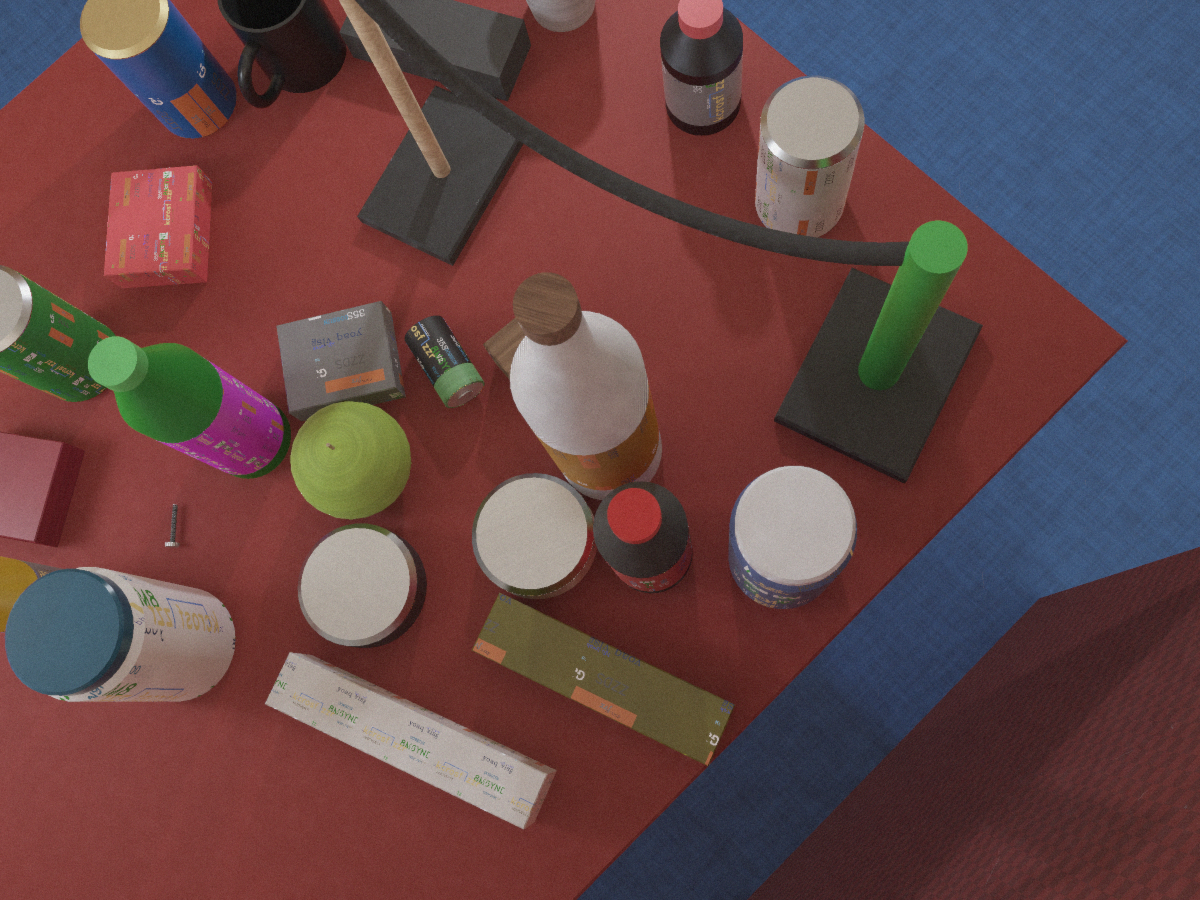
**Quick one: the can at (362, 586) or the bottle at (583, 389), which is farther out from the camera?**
The can.

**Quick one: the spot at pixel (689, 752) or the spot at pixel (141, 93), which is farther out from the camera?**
The spot at pixel (141, 93).

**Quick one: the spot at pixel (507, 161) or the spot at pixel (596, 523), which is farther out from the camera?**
The spot at pixel (507, 161).

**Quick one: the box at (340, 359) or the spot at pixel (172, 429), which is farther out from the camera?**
The box at (340, 359).

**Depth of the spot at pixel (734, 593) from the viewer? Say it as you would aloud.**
Seven hundred sixty-three millimetres.

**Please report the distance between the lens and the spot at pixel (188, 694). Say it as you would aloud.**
Seven hundred sixty-one millimetres.

